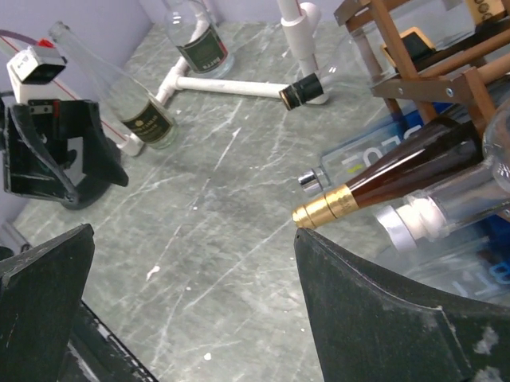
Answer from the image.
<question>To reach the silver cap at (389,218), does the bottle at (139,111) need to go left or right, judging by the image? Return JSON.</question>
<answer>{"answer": "right"}</answer>
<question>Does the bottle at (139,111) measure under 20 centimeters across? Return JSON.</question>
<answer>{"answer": true}</answer>
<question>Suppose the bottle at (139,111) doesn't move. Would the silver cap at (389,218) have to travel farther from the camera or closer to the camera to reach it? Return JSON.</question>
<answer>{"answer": "farther"}</answer>
